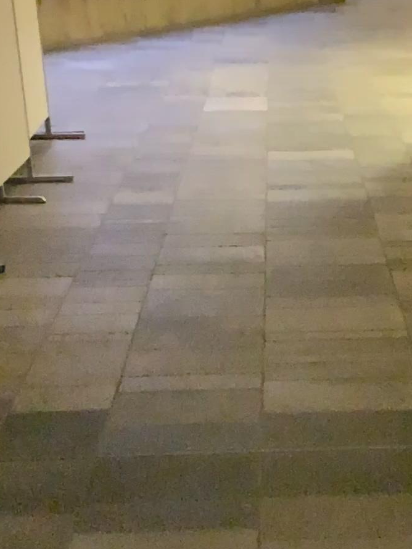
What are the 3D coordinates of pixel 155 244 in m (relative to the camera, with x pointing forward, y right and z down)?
(4.22, -0.21, -0.13)

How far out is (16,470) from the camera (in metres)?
2.69

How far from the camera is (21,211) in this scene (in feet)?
15.3

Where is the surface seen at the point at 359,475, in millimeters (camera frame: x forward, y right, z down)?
(2578, 401, 527)

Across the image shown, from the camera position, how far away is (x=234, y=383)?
10.1 ft

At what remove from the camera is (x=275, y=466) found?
2.64m

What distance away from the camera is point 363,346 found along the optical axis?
10.7ft

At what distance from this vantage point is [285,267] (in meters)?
3.92

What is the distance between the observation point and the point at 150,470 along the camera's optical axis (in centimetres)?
266

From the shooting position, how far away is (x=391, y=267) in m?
3.86

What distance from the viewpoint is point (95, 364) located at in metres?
3.24
